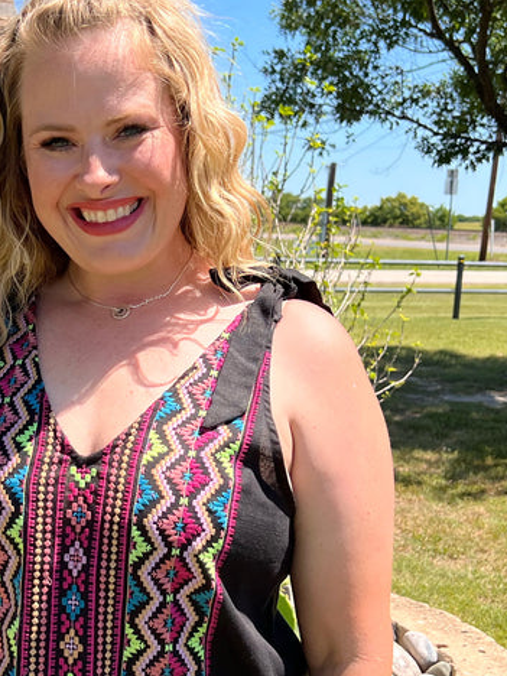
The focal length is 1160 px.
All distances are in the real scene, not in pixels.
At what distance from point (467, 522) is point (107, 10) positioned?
626 cm

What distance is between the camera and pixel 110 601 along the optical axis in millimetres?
1331

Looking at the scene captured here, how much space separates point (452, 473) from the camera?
28.3 ft

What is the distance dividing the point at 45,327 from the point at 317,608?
516 millimetres

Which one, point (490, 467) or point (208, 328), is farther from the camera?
point (490, 467)

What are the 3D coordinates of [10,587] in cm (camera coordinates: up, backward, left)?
(-30, -137, 29)

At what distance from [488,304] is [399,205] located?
2271 inches

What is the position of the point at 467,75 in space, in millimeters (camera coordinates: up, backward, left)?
(2644, -12357, -2141)

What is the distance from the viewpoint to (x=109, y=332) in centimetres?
152

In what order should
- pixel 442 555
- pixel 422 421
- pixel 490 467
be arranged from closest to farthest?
pixel 442 555 < pixel 490 467 < pixel 422 421

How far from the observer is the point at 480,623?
544 centimetres

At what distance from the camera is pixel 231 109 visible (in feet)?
5.18

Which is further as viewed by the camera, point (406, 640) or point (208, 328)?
point (406, 640)

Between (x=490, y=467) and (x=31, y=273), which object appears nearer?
(x=31, y=273)

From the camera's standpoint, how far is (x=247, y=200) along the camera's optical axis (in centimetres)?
161

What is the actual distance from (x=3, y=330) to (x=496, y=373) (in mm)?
12614

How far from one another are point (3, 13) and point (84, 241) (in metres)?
4.97

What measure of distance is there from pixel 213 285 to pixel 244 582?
0.42 meters

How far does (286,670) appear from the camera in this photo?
145cm

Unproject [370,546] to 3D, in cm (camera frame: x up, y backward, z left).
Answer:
(-25, -138, -14)

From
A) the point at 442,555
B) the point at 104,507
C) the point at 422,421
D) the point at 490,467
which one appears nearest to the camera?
the point at 104,507

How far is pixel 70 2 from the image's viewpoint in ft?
4.69

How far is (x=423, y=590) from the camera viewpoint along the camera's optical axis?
5919mm
